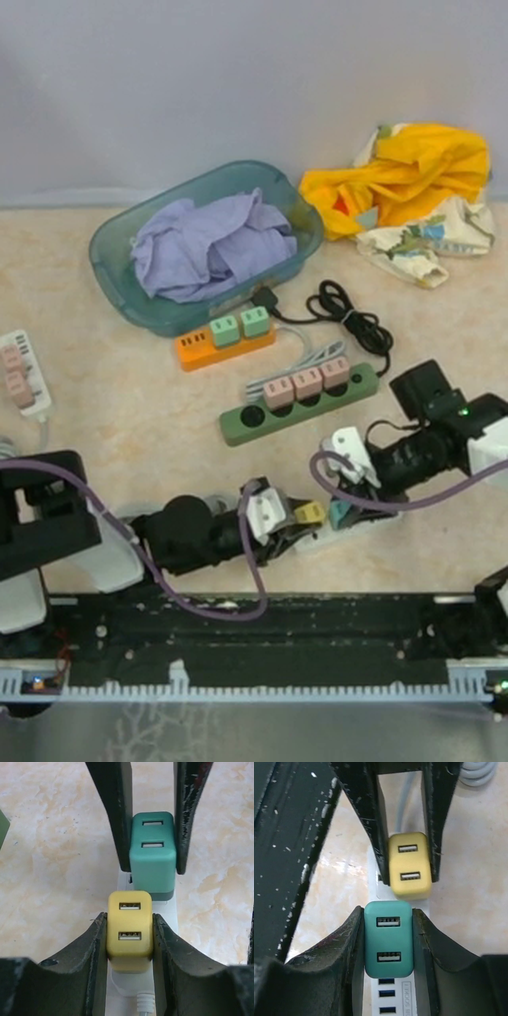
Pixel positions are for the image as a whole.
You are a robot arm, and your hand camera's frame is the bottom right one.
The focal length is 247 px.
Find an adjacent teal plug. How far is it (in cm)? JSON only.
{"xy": [387, 956], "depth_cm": 12.6}
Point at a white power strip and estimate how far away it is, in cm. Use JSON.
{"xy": [390, 1003], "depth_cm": 20.6}
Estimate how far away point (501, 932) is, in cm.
22.2
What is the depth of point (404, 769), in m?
0.167
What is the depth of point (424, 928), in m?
0.109
